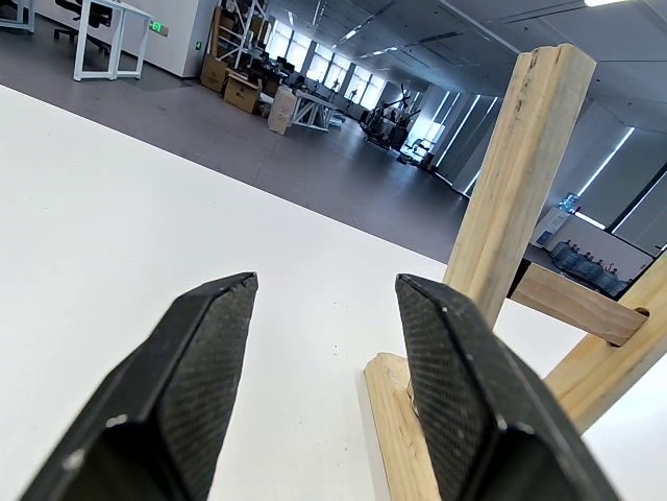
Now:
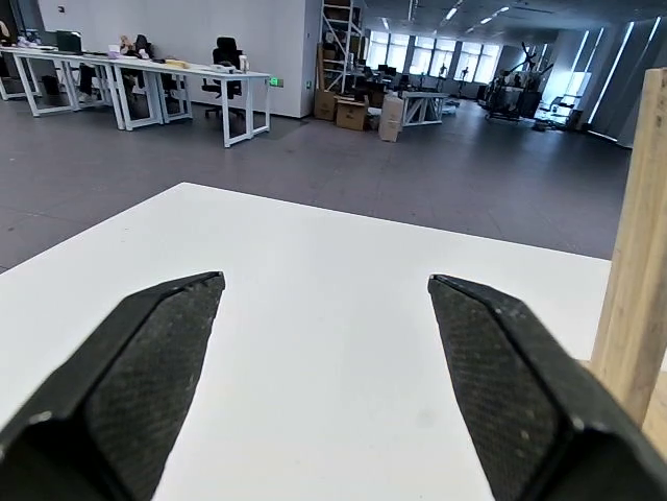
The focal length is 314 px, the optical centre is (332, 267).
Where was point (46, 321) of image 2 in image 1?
out of view
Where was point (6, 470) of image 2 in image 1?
on the gripper
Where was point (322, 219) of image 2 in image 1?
[178, 164]
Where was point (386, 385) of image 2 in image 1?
hidden
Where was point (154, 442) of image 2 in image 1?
on the gripper
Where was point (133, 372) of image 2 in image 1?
on the gripper
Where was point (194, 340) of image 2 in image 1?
on the gripper
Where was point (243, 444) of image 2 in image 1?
out of view
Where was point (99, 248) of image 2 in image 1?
out of view
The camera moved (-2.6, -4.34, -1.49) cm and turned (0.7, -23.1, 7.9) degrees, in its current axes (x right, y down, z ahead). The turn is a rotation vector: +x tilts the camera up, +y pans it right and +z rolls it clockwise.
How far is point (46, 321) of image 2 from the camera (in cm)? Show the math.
In image 1: out of view, so can't triangulate
Depth by eye ~ 28.7 cm
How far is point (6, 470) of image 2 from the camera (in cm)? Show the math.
In image 1: it moves with the camera, so can't triangulate
Depth by eye ~ 3.9 cm
